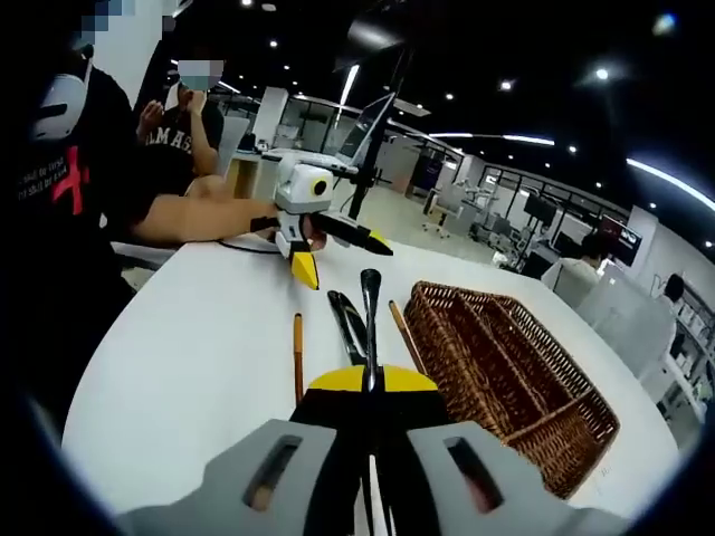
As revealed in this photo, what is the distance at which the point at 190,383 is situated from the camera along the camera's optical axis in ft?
0.370

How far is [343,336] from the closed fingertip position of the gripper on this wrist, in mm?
87

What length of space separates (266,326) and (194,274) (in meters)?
0.124

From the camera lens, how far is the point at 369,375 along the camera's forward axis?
0.095 m

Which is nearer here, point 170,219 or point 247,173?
point 170,219

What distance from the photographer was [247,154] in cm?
155.2

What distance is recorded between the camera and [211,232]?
28.8cm

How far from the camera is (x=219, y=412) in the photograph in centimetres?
10.5

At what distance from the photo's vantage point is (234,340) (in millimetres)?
164

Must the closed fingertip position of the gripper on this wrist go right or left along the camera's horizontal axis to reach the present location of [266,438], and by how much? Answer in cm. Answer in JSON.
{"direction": "left", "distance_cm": 4.1}

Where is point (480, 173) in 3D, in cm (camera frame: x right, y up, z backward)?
(240.1, 187.4, -443.3)

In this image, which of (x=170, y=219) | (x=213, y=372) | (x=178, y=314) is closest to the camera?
(x=213, y=372)

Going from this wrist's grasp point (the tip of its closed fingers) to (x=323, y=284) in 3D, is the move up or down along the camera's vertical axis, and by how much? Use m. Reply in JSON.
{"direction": "up", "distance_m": 0.027}

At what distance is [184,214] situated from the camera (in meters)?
0.262

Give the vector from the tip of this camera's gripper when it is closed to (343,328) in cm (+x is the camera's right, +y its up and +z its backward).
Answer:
(-3.6, -0.9, -8.5)

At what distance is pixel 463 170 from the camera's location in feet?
14.550

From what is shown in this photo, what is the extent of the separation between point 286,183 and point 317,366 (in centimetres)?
18.5

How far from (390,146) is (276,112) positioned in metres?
2.603

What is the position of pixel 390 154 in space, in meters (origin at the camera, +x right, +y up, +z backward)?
(0.418, 2.143, -4.417)

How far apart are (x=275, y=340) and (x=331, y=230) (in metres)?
0.147

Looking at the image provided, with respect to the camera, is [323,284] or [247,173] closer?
[323,284]

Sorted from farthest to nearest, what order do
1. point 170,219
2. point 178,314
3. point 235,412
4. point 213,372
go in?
point 170,219, point 178,314, point 213,372, point 235,412

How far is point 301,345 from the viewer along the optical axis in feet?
0.596

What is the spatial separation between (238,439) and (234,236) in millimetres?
296

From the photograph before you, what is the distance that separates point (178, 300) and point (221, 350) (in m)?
0.084

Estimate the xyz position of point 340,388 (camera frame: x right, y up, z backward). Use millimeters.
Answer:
(-12, -52, -85)

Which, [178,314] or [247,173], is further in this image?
[247,173]
